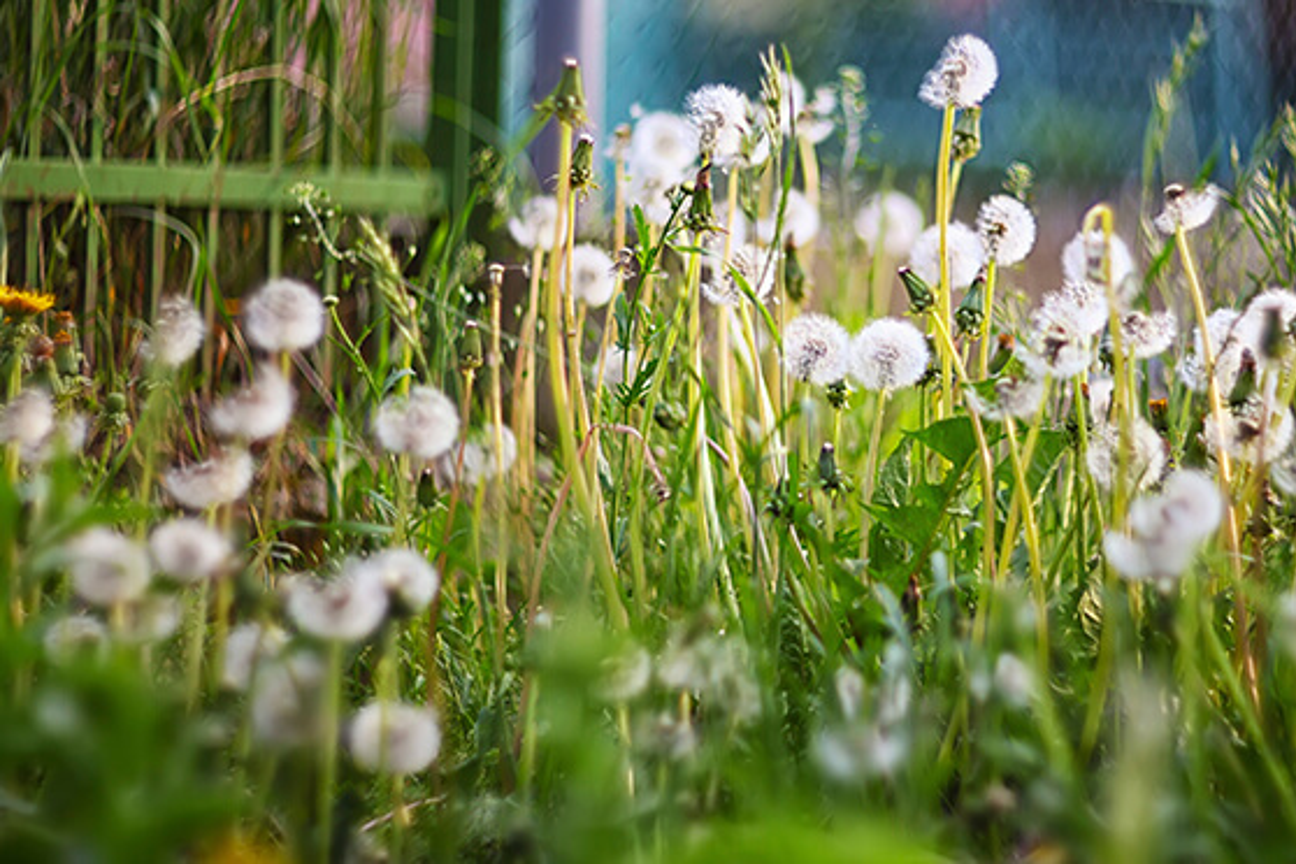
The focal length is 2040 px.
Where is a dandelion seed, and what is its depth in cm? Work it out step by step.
Position in the image: (337, 605)
Edge pixels: (286, 602), (389, 607)
Apparent span = sqrt((389 - 286)^2 + (607 - 602)^2) = 103 px
True span: about 4.3 cm
Depth = focal length * true span / apparent span = 2040 * 4.3 / 103 = 85.2 cm
